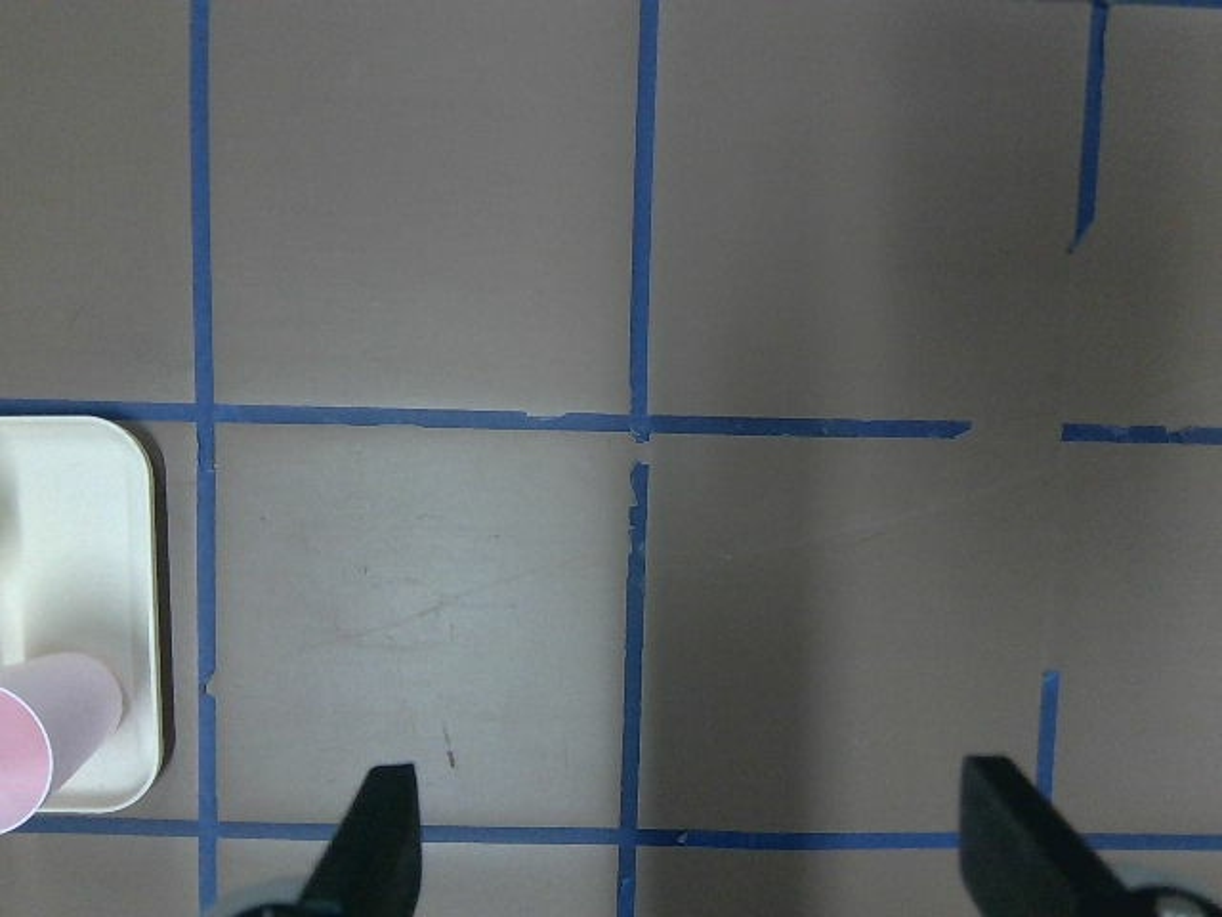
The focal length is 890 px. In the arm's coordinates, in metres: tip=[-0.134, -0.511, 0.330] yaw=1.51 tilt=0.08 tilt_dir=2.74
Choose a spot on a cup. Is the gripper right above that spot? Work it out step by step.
Cup: pixel (62, 698)
Spot straight below the gripper: (628, 541)
Error right in the image ≈ -0.287 m
Error up in the image ≈ -0.066 m
Image right, in the arm's axes = (cos(yaw), sin(yaw)) = (cos(1.51), sin(1.51)) = (0.061, 0.998)
Image up, in the arm's axes = (-sin(yaw), cos(yaw)) = (-0.998, 0.061)
Move = error right * image right + error up * image up = -0.287 * (0.061, 0.998) + (-0.066) * (-0.998, 0.061) = (0.048, -0.290) m
Goal = tip + move = (-0.134, -0.511) + (0.048, -0.290) = (-0.086, -0.801) m
Distance to move = sqrt(0.048^2 + (-0.290)^2) = 0.294 m
Lined up (within 0.02 m)? 0.294 >= 0.02, so no
